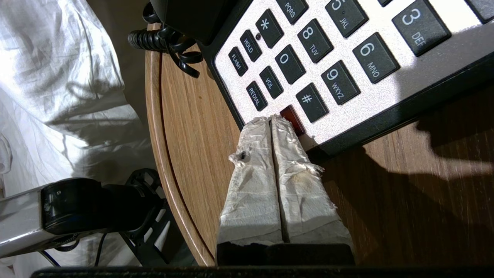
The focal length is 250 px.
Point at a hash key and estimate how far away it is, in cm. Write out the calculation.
Pixel: (311, 102)
Opposite edges: (303, 88), (320, 118)
Apparent size = sqrt((320 - 303)^2 + (118 - 88)^2) = 34 px
True size: about 1.5 cm
Distance = focal length * true size / apparent size = 250 * 1.5 / 34 = 11.0 cm
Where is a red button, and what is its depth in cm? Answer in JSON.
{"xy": [292, 117], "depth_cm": 11.6}
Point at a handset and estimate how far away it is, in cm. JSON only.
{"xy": [185, 15], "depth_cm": 12.7}
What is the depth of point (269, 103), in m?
0.125
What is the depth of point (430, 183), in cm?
11.5
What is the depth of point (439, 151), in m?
0.111
